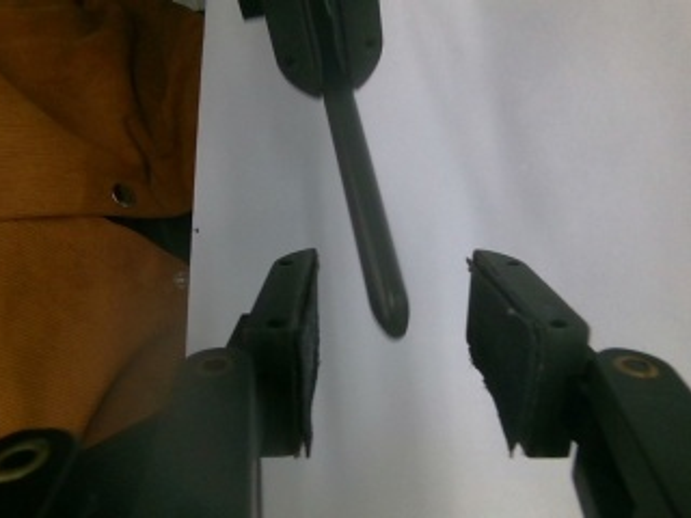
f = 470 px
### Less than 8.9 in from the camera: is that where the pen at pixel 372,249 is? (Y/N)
Y

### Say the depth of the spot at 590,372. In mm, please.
68 mm

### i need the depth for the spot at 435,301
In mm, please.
186 mm

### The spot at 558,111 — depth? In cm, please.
19 cm

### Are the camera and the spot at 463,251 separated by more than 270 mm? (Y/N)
N

